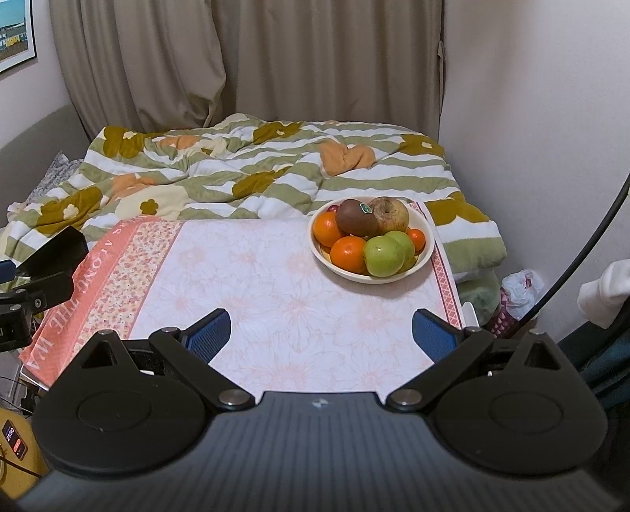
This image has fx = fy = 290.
I want to know how far the spot at (175, 279) is from the camera.
Approximately 432 millimeters
how far away is the spot at (122, 248) from the camera in this shot
Approximately 489 millimeters
Estimate depth: the spot at (147, 33).
Approximately 1005 millimeters
By how much does the camera's distance to the spot at (163, 29) exceed its distance to the spot at (165, 306)?
Approximately 630 millimeters
Estimate depth: the spot at (210, 37).
Approximately 1070 millimeters
What's the distance from my viewpoint to the spot at (383, 223)?
Approximately 434 millimeters
